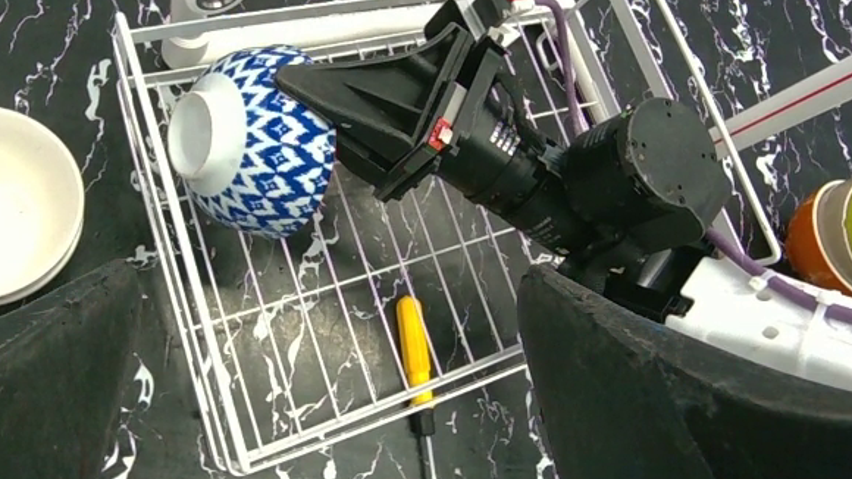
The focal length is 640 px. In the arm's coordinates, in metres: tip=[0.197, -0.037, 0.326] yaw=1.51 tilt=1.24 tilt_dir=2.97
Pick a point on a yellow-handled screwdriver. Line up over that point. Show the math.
Yellow-handled screwdriver: at (414, 350)
Going straight down, the gripper lands at: (193, 376)
Error right in the picture ≈ 0.157 m
Error up in the picture ≈ 0.022 m
Picture right, in the arm's axes = (cos(yaw), sin(yaw)) = (cos(1.51), sin(1.51)) = (0.061, 0.998)
Picture up, in the arm's axes = (-sin(yaw), cos(yaw)) = (-0.998, 0.061)
Move = error right · picture right + error up · picture up = 0.157 · (0.061, 0.998) + 0.022 · (-0.998, 0.061) = (-0.012, 0.158) m
Goal = tip + move = (0.197, -0.037) + (-0.012, 0.158) = (0.185, 0.121) m
Length of the move = √((-0.012)² + 0.158²) = 0.158 m
Lined up before the move (within 0.02 m)? 0.158 ≥ 0.02, so no
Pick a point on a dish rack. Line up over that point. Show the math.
Dish rack: at (281, 323)
Going straight down, the gripper lands at: (193, 376)
Error right in the picture ≈ 0.060 m
Error up in the picture ≈ 0.039 m
Picture right, in the arm's axes = (cos(yaw), sin(yaw)) = (cos(1.51), sin(1.51)) = (0.061, 0.998)
Picture up, in the arm's axes = (-sin(yaw), cos(yaw)) = (-0.998, 0.061)
Move = error right · picture right + error up · picture up = 0.060 · (0.061, 0.998) + 0.039 · (-0.998, 0.061) = (-0.035, 0.062) m
Goal = tip + move = (0.197, -0.037) + (-0.035, 0.062) = (0.162, 0.025) m
Length of the move = √((-0.035)² + 0.062²) = 0.071 m
Lined up before the move (within 0.02 m)? 0.071 ≥ 0.02, so no
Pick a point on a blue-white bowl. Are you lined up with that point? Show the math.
Blue-white bowl: at (250, 143)
Going straight down, the gripper lands at: (193, 376)
Error right in the picture ≈ 0.007 m
Error up in the picture ≈ 0.107 m
Picture right, in the arm's axes = (cos(yaw), sin(yaw)) = (cos(1.51), sin(1.51)) = (0.061, 0.998)
Picture up, in the arm's axes = (-sin(yaw), cos(yaw)) = (-0.998, 0.061)
Move = error right · picture right + error up · picture up = 0.007 · (0.061, 0.998) + 0.107 · (-0.998, 0.061) = (-0.106, 0.014) m
Goal = tip + move = (0.197, -0.037) + (-0.106, 0.014) = (0.091, -0.023) m
Length of the move = √((-0.106)² + 0.014²) = 0.107 m
Lined up (within 0.02 m)? 0.107 ≥ 0.02, so no
